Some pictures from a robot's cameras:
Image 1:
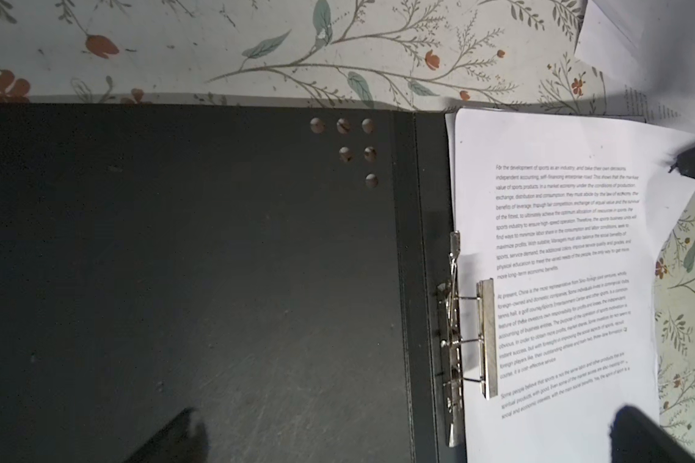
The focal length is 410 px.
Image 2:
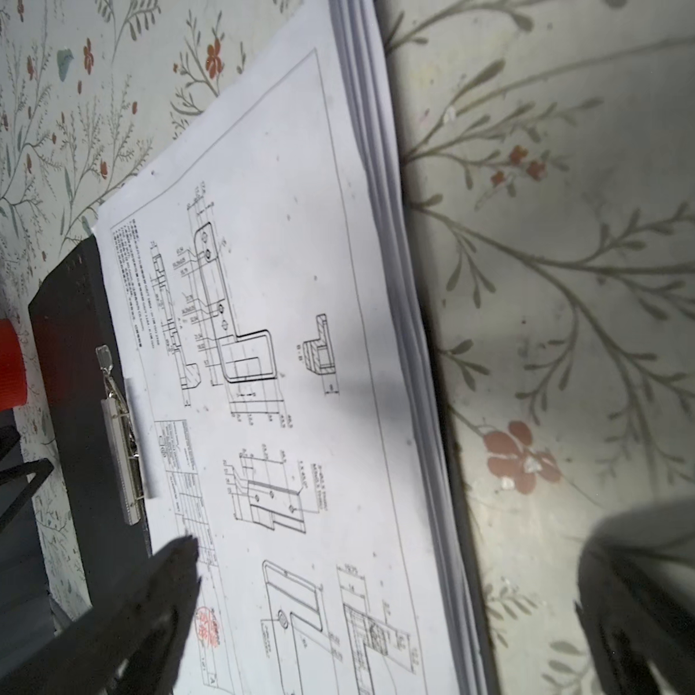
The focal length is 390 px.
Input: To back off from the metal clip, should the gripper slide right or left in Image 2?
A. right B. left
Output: A
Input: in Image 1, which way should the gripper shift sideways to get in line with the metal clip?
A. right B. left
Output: A
